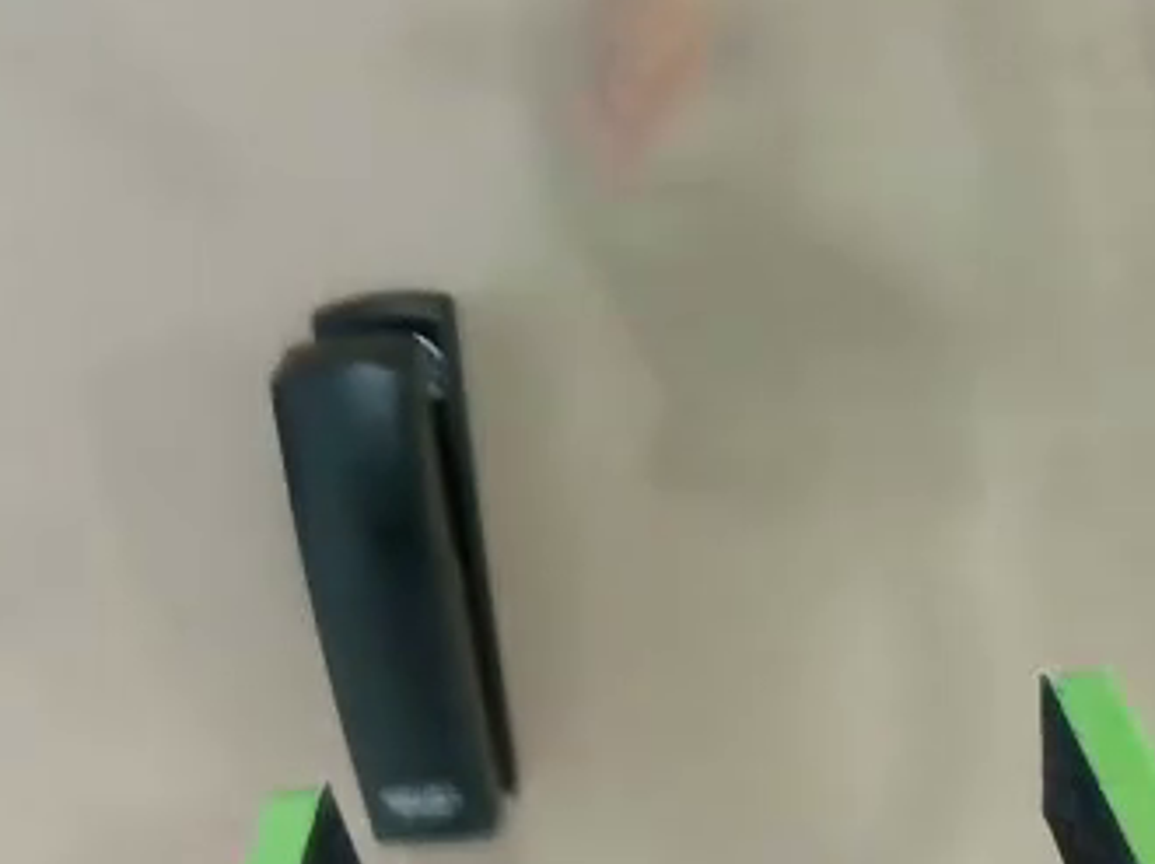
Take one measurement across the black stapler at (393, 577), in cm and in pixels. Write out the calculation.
True span ~ 12.0 cm
Endpoints: (357, 300), (427, 837)
Span in pixels = sqrt((427 - 357)**2 + (837 - 300)**2) = 542 px
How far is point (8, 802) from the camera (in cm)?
29.8
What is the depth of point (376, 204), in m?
0.28
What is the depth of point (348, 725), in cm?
25.3
